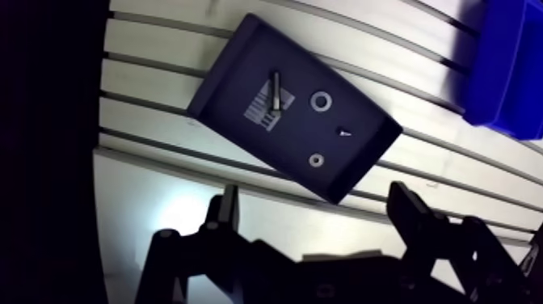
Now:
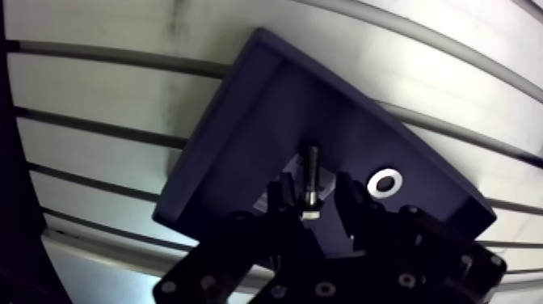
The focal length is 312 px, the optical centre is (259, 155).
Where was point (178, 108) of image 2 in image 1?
[206, 54]
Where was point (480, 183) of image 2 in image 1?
[392, 110]
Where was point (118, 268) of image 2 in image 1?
[147, 172]
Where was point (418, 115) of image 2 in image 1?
[339, 62]
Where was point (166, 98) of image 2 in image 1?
[200, 48]
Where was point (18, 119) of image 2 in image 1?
[104, 60]
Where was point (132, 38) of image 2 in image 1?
[186, 15]
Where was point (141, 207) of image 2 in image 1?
[174, 120]
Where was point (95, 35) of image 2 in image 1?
[166, 13]
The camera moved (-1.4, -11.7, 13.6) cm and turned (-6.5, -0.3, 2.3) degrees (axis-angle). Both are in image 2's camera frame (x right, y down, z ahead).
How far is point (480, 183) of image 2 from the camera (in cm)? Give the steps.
Match in image 1: (392, 110)
Lens distortion: too large to triangulate
Estimated depth: about 19.7 cm
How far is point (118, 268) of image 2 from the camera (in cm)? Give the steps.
Match in image 1: (147, 172)
Lens distortion: too large to triangulate
Estimated depth: about 24.6 cm
